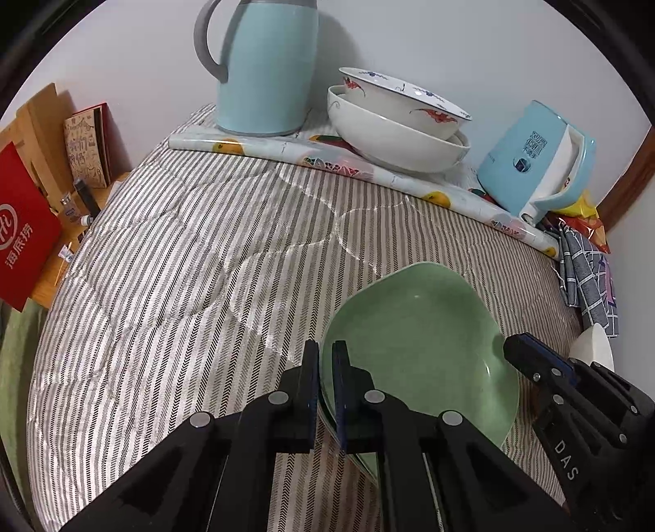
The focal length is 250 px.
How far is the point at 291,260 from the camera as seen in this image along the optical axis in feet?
0.643

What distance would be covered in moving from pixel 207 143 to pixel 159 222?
0.114m

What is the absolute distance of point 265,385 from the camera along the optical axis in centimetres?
14.8

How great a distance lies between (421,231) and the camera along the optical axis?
24.5 cm

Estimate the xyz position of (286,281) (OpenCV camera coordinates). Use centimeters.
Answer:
(-2.7, -0.2, 18.6)

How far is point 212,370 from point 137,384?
0.058m

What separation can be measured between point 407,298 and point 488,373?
0.083m

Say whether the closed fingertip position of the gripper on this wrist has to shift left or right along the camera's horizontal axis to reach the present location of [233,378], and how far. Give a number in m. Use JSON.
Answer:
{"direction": "left", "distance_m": 0.057}

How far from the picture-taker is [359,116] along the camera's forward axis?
20.9 cm

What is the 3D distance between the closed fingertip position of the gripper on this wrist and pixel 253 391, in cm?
5.6

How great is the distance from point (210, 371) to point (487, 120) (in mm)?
536

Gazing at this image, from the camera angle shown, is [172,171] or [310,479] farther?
[172,171]

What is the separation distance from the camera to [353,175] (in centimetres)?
25.5

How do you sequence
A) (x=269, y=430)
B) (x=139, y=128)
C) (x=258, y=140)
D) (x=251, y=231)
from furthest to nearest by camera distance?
(x=139, y=128)
(x=258, y=140)
(x=251, y=231)
(x=269, y=430)

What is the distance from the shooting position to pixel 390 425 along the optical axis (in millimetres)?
61

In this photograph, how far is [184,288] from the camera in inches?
6.56

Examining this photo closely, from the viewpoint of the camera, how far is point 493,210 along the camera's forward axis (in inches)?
10.46

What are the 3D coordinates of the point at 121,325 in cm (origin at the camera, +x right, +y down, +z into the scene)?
(-15.0, 3.0, 14.1)

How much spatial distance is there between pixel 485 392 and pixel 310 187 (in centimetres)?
23.8

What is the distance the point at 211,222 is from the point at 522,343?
256mm

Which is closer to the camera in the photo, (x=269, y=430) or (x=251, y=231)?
(x=269, y=430)

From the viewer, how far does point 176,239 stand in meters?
0.184

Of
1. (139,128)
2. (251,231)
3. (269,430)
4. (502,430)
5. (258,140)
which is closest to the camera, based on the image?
(269,430)

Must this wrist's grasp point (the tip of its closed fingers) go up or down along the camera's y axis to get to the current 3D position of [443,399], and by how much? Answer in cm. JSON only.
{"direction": "down", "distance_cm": 3.7}

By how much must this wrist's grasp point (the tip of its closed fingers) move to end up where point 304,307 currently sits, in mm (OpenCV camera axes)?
(-14, -18, 48)

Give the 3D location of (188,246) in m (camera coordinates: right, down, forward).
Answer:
(-0.111, -0.032, 0.184)

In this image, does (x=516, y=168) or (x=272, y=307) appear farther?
(x=516, y=168)
